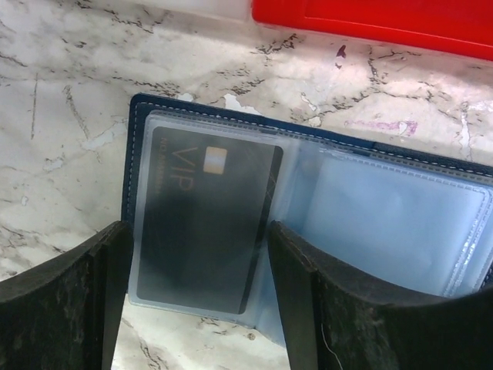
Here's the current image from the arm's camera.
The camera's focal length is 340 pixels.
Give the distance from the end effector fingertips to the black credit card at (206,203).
Looks like 0.012 metres.
